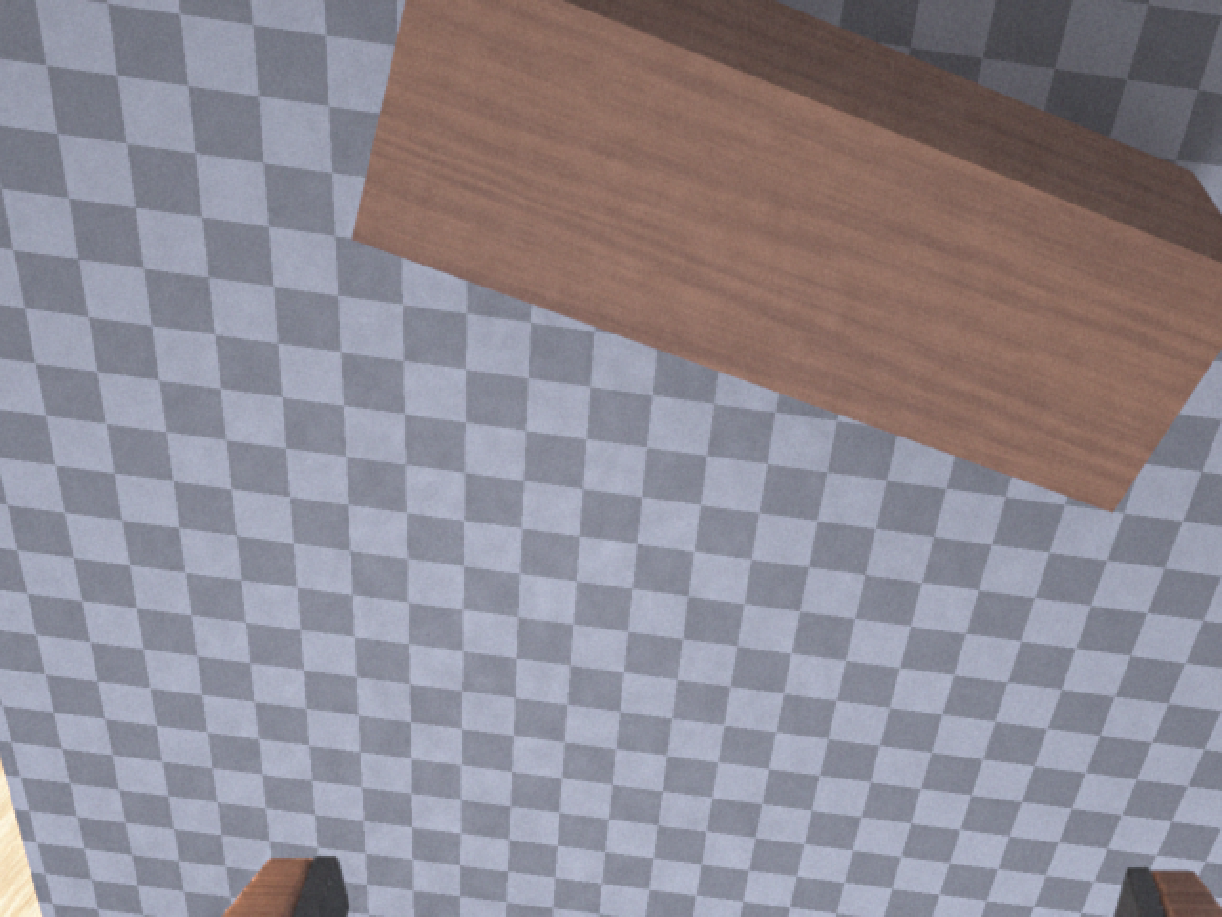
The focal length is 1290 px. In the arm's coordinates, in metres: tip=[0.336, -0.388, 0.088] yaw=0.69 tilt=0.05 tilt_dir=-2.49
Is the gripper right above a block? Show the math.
Block: at (812, 222)
Spot straight below the gripper: (779, 278)
Error right in the picture ≈ 0.005 m
Error up in the picture ≈ 0.031 m
Picture right, in the arm's axes = (cos(yaw), sin(yaw)) = (cos(0.69), sin(0.69)) = (0.771, 0.637)
Picture up, in the arm's axes = (-sin(yaw), cos(yaw)) = (-0.637, 0.771)
Move = error right × picture right + error up × picture up = 0.005 × (0.771, 0.637) + 0.031 × (-0.637, 0.771) = (-0.016, 0.027) m
Target = tip + move = (0.336, -0.388) + (-0.016, 0.027) = (0.320, -0.361) m
Length of the move = √((-0.016)² + 0.027²) = 0.031 m
Lined up (within 0.02 m)? 0.031 ≥ 0.02, so no
